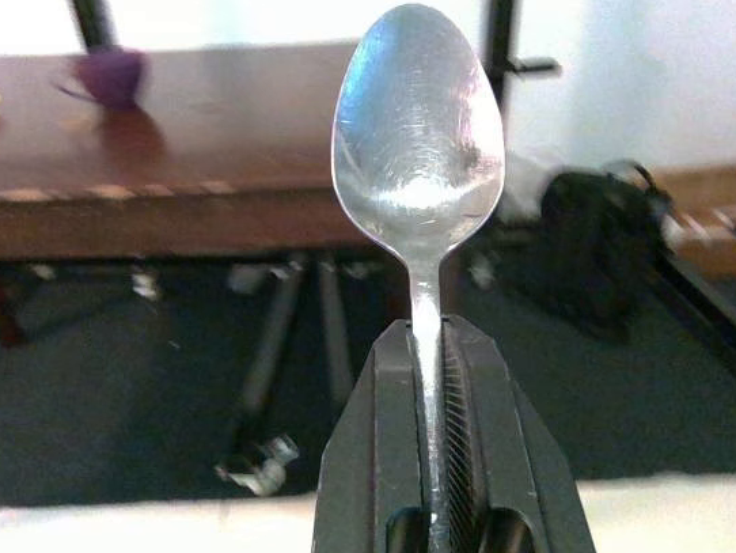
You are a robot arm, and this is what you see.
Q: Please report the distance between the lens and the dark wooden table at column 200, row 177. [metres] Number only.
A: 0.492
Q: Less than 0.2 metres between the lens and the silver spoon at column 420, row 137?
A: Yep
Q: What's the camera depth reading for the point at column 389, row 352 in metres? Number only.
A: 0.093
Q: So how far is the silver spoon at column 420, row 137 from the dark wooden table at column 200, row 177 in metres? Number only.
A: 0.404
